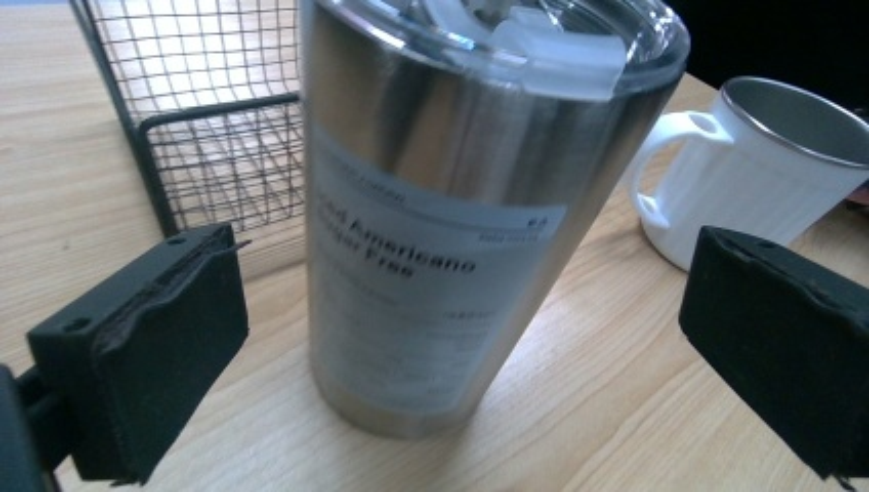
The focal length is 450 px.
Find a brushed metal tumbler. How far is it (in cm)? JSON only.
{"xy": [484, 107], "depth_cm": 7.7}
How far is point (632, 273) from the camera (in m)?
0.28
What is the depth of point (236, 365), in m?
0.20
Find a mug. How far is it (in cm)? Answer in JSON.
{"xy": [771, 162], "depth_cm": 22.5}
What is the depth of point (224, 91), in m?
0.33
